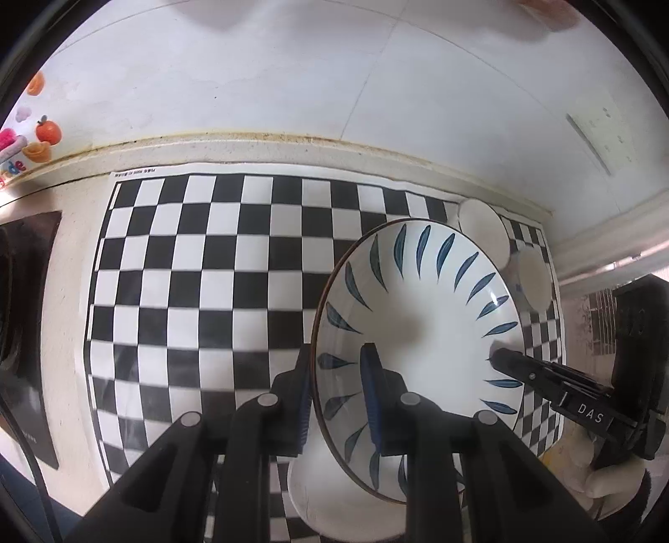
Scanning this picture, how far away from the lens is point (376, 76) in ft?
0.650

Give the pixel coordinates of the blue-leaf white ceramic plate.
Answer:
[418,326]

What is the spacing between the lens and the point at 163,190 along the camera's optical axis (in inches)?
10.64

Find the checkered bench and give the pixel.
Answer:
(209, 272)

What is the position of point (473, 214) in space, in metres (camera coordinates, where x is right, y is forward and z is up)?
(0.211, 0.345, 0.104)

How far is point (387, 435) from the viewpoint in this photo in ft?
0.227

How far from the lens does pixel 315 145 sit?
0.299 m

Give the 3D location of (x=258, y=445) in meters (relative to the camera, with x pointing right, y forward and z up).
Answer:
(-0.021, 0.057, -0.044)

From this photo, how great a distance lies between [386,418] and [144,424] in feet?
0.999

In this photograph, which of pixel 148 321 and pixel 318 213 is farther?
pixel 318 213

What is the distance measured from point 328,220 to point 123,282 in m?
0.278

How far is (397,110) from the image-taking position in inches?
9.66

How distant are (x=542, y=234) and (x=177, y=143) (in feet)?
2.536

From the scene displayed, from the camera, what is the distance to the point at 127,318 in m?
0.227

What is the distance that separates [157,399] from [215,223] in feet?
0.733

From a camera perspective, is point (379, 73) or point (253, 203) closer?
point (379, 73)

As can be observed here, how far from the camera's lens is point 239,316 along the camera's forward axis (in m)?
0.270

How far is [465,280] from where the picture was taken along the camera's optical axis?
0.170 metres

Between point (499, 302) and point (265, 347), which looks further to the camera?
point (265, 347)
